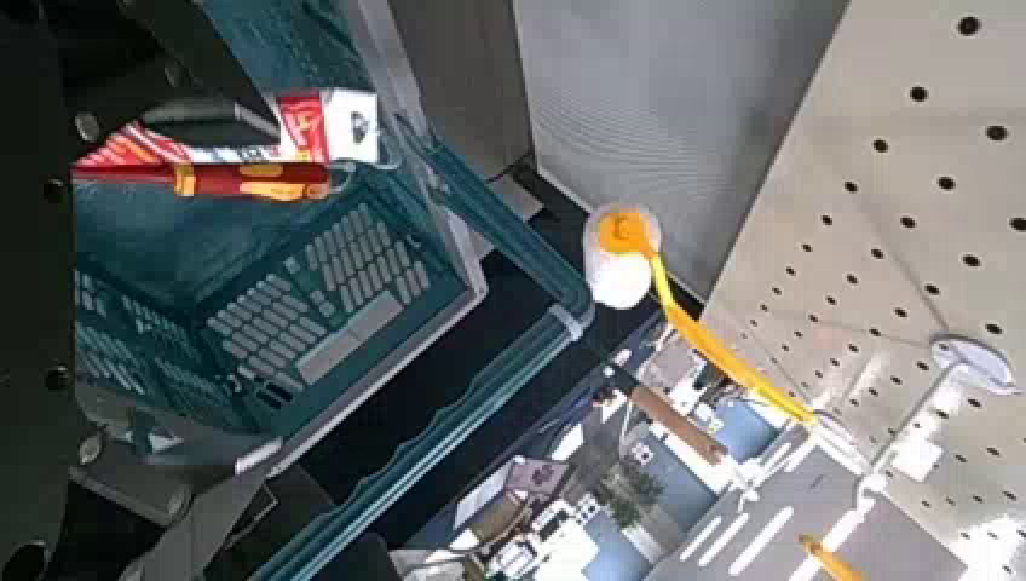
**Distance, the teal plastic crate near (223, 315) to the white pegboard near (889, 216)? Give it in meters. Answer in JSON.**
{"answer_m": 0.444}

